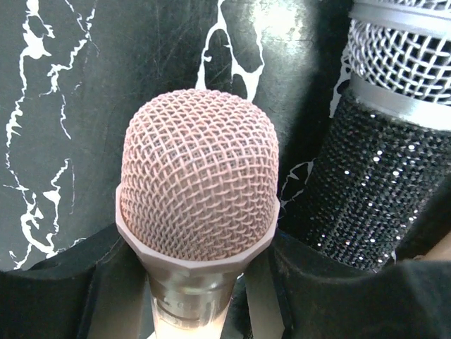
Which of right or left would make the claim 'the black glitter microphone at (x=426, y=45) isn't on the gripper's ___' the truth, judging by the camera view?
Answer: Left
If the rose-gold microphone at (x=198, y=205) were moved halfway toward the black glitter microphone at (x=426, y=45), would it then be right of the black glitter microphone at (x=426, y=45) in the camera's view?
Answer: No
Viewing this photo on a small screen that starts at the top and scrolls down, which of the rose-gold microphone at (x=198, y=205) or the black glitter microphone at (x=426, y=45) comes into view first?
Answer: The black glitter microphone
